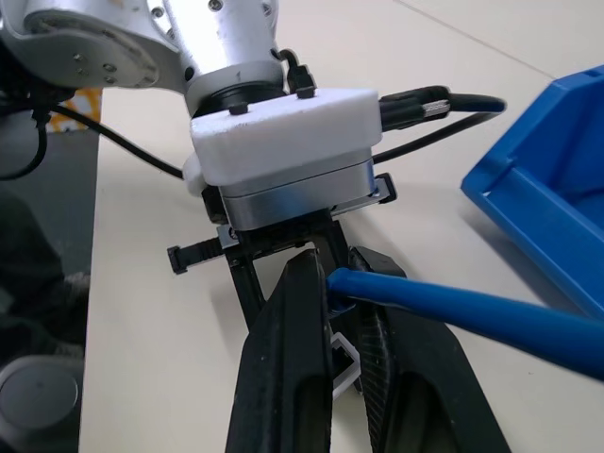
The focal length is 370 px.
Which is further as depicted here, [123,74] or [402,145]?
[402,145]

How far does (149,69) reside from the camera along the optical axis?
0.17 meters

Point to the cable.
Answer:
[472, 307]

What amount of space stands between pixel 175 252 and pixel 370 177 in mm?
97

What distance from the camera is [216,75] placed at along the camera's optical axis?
0.15 m

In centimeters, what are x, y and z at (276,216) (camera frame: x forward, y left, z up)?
(11.7, 0.7, 0.4)

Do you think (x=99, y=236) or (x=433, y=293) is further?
(x=99, y=236)

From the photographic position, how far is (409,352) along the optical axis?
62 mm

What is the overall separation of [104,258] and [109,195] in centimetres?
5.9

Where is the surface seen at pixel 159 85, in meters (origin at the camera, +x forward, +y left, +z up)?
(0.185, 0.070, 0.072)

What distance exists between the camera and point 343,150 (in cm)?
10.5

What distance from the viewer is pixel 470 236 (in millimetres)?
214

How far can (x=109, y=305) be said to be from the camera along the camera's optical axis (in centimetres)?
21.2

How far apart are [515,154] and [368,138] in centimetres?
11.6

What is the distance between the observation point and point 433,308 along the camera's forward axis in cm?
6.1

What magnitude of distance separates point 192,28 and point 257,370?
0.469ft

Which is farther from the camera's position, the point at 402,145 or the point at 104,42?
the point at 402,145

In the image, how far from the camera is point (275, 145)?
0.329 feet
